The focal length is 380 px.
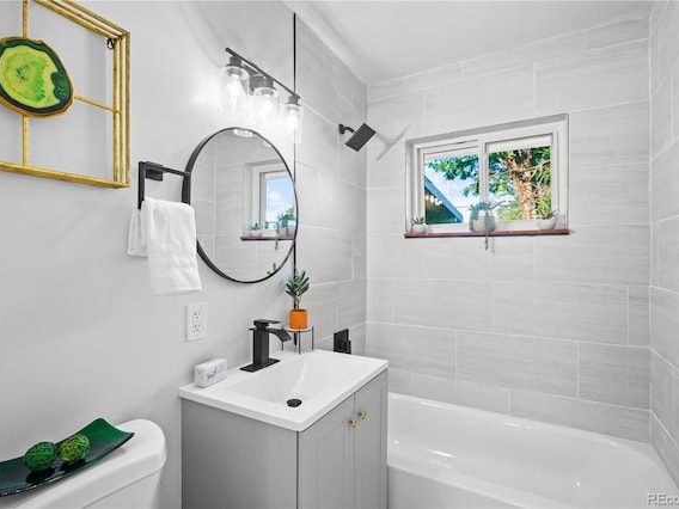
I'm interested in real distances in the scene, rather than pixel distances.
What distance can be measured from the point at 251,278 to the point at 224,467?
0.69 m

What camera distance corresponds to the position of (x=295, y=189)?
6.32 ft

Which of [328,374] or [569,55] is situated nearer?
[328,374]

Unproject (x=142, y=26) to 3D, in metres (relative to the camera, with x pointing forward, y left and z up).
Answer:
(1.19, 0.61, 0.71)

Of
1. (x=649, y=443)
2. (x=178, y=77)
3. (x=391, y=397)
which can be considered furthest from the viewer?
(x=391, y=397)

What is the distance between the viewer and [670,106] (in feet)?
5.35

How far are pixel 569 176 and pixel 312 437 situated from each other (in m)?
1.91

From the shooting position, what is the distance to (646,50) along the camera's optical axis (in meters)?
1.91

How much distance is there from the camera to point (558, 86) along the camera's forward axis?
209 cm

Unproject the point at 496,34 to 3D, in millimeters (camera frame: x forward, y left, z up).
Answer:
(2077, -865, 1214)

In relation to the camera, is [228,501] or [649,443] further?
[649,443]

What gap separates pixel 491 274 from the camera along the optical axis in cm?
226

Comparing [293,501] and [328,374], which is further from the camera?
[328,374]

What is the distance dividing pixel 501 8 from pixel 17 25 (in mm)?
1967

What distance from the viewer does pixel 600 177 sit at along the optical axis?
1.99m

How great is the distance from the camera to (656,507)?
1.57 metres

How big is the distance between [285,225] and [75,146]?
91 cm

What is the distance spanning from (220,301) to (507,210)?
178 cm

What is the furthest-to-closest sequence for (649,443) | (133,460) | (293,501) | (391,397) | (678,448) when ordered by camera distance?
1. (391,397)
2. (649,443)
3. (678,448)
4. (293,501)
5. (133,460)

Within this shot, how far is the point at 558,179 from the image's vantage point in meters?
2.18

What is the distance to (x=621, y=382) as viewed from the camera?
197 cm

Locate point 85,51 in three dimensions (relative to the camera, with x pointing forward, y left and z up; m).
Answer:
(1.04, 0.69, 0.55)

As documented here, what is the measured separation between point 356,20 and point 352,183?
35.4 inches
